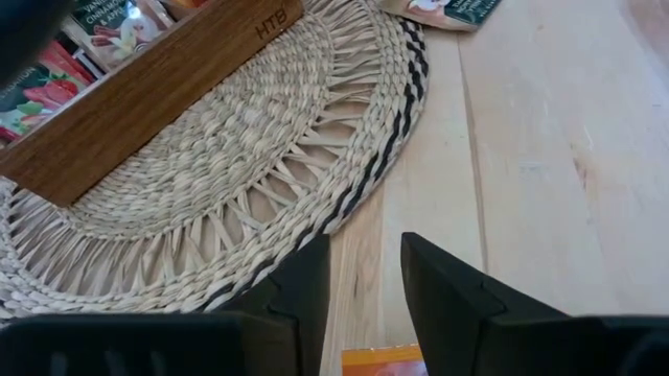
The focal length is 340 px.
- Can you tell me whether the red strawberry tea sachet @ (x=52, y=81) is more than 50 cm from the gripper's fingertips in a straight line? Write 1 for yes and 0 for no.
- 0
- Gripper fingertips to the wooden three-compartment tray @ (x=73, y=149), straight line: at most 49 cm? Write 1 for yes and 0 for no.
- 1
